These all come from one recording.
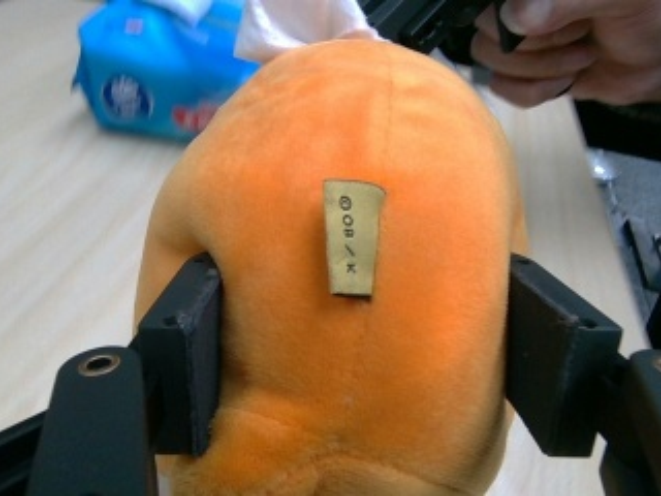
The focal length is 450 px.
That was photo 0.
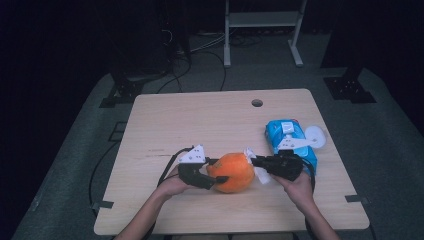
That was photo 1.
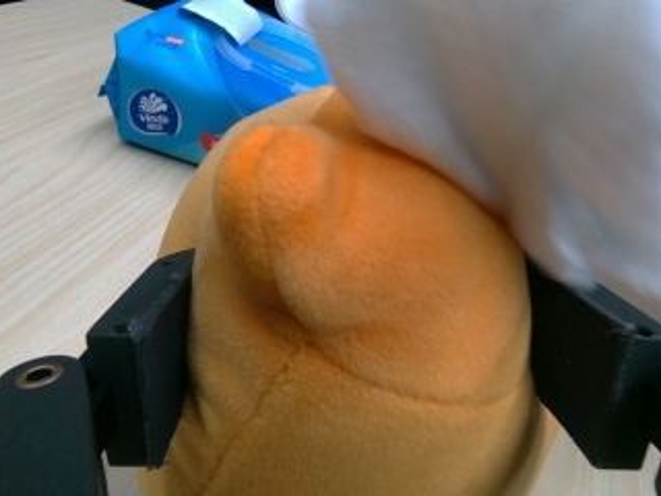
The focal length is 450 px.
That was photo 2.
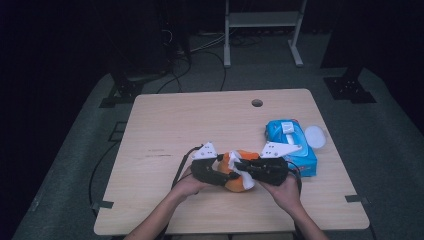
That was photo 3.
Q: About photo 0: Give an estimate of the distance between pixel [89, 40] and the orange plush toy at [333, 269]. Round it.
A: Approximately 27 cm
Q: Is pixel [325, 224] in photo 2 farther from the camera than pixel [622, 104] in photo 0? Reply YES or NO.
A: NO
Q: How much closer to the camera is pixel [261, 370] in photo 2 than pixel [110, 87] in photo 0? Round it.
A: 21 cm
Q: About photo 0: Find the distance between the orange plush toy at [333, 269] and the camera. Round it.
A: Approximately 7 cm
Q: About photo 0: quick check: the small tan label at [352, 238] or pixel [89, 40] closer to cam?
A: The small tan label at [352, 238]
